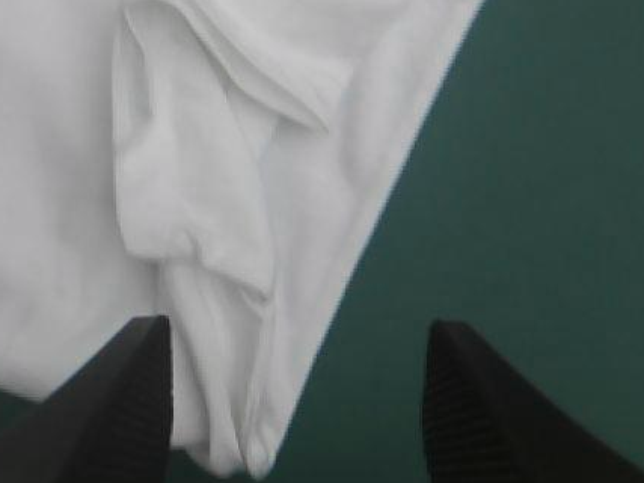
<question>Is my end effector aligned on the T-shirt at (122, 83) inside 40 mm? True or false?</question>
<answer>False.</answer>
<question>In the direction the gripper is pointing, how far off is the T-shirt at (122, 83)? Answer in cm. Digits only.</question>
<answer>16.8</answer>
